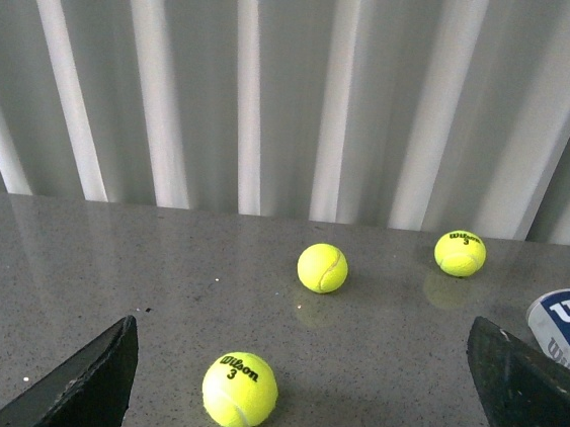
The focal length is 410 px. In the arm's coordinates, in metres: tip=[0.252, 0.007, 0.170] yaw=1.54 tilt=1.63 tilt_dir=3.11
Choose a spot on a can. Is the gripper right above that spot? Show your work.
Can: at (557, 318)
Spot straight below the gripper: below the image
Gap right in the image: about 0.292 m
Gap up in the image: about 0.248 m
Image right, in the arm's axes = (cos(yaw), sin(yaw)) = (cos(1.54), sin(1.54)) = (0.031, 1.000)
Image up, in the arm's axes = (-sin(yaw), cos(yaw)) = (-1.000, 0.031)
Move = gap right * image right + gap up * image up = 0.292 * (0.031, 1.000) + 0.248 * (-1.000, 0.031) = (-0.239, 0.300) m
Goal = tip + move = (0.252, 0.007) + (-0.239, 0.300) = (0.013, 0.307) m
Length of the move = sqrt((-0.239)^2 + 0.300^2) = 0.384 m
Lined up (within 0.02 m)? 0.384 >= 0.02, so no
